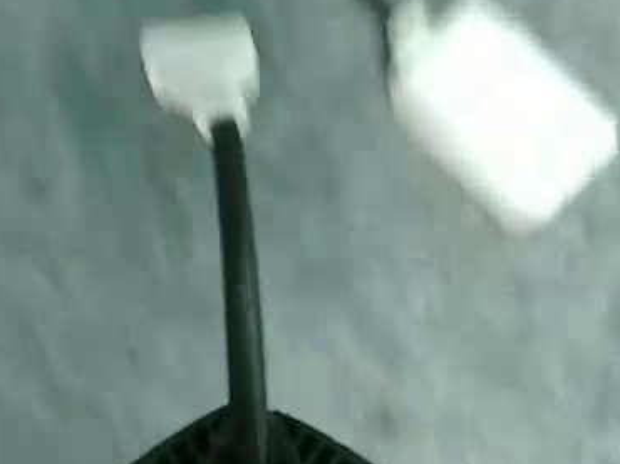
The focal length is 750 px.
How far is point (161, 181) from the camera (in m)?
0.178
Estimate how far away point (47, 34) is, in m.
0.177
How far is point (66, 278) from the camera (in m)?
0.173
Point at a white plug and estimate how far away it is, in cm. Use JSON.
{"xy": [480, 96], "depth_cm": 17.2}
